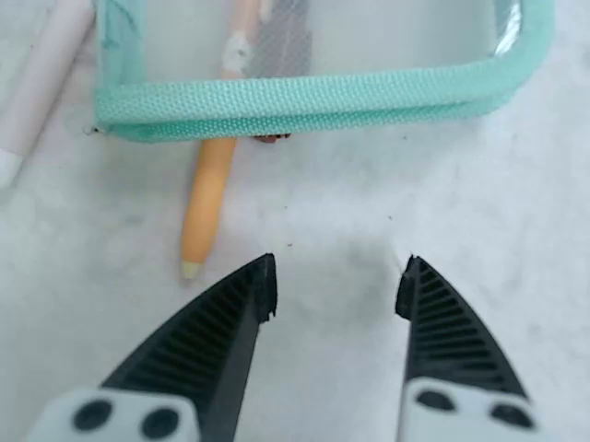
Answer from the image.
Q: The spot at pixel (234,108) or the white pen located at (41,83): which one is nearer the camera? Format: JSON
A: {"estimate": "spot at pixel (234,108)"}
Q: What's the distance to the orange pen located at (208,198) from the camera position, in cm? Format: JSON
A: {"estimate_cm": 15.3}
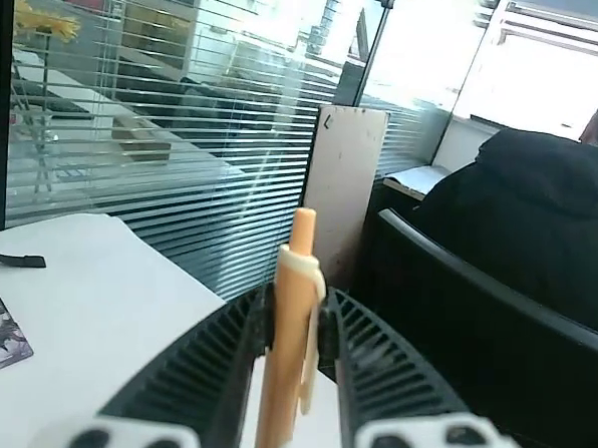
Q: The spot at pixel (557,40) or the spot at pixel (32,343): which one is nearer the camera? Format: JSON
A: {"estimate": "spot at pixel (32,343)"}
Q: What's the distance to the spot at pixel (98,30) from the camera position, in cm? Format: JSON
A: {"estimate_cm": 76.5}
